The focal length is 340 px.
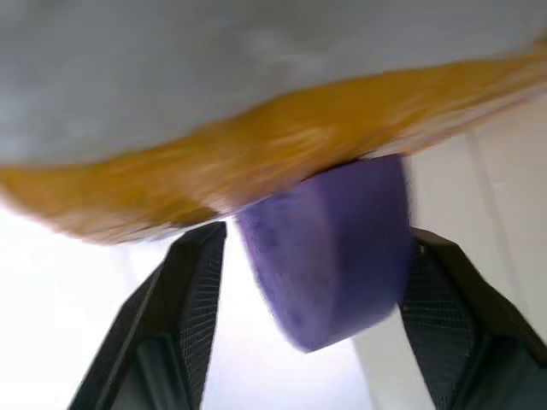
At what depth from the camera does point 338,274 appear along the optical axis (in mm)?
78

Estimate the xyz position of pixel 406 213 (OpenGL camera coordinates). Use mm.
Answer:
(30, -1, -75)

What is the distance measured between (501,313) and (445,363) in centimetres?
1.7

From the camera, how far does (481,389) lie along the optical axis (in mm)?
62

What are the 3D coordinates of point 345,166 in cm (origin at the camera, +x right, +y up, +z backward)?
(1.5, 0.8, -7.0)

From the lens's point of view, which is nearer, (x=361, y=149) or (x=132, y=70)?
(x=132, y=70)

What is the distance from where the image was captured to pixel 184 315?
0.210 ft

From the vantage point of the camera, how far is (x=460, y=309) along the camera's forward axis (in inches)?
2.55

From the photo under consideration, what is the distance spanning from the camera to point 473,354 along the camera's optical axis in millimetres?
62

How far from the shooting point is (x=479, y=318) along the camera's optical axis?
61mm

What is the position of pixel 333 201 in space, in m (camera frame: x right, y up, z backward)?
(0.012, 0.001, -0.070)

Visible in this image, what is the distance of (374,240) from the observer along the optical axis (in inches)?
2.91

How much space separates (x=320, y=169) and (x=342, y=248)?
0.017 m

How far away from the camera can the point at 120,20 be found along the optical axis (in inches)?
1.70

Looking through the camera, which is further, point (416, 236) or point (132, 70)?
point (416, 236)

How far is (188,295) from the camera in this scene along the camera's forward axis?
0.067m

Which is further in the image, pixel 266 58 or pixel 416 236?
pixel 416 236

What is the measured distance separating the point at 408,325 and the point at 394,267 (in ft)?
0.059

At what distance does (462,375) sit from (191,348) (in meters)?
0.053

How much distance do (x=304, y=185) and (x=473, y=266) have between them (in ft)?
0.131
